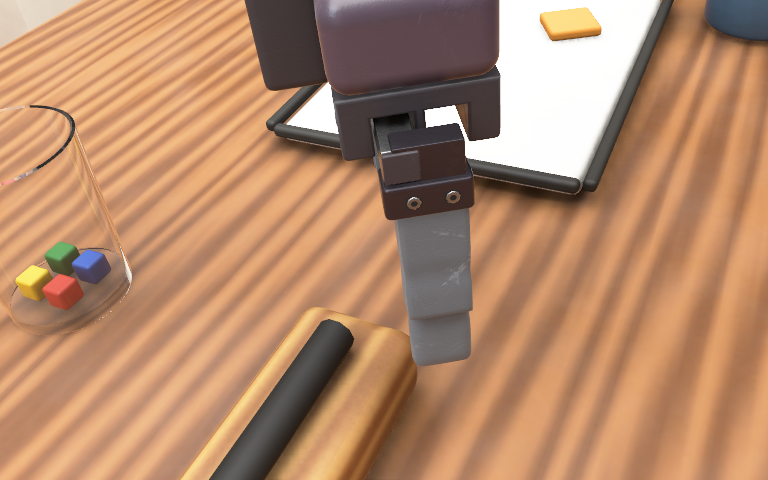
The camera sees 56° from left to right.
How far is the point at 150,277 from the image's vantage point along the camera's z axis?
1.291ft

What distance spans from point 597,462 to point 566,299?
8.9cm

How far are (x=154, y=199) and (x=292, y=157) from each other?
3.56 inches

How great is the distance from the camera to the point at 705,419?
0.294m

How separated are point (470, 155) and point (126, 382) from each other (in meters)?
0.228

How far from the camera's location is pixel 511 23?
557mm

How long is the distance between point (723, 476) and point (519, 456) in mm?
77

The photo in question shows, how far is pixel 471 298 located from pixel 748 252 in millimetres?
206

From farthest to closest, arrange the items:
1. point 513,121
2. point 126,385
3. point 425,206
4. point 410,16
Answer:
1. point 513,121
2. point 126,385
3. point 425,206
4. point 410,16

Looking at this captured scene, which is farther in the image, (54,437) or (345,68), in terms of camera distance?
(54,437)

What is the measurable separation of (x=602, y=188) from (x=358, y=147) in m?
0.248

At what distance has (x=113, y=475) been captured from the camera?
302 millimetres

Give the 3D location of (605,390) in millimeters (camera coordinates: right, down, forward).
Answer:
(95, 65, 310)

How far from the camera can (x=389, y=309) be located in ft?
1.175

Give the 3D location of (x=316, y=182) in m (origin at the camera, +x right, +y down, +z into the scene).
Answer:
(-0.042, -0.036, 0.445)

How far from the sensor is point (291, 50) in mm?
225

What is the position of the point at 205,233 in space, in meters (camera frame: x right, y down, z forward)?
(-0.104, -0.004, 0.418)

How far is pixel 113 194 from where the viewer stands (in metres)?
0.457

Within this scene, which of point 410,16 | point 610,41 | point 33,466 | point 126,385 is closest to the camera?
point 410,16

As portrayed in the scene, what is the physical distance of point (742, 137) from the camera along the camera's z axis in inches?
17.22

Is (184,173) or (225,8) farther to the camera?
(225,8)

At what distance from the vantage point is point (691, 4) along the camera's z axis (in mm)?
579

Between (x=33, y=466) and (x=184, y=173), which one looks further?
(x=184, y=173)
